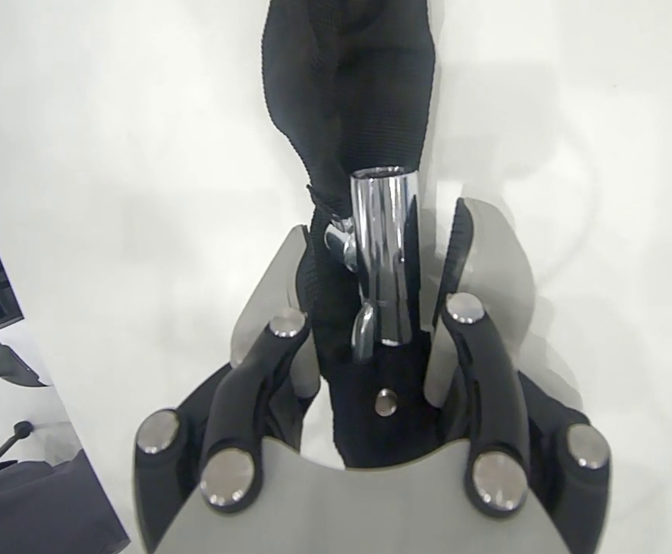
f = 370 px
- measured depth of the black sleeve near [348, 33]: 10 cm
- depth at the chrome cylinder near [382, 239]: 10 cm
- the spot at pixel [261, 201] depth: 15 cm
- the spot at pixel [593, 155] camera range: 11 cm
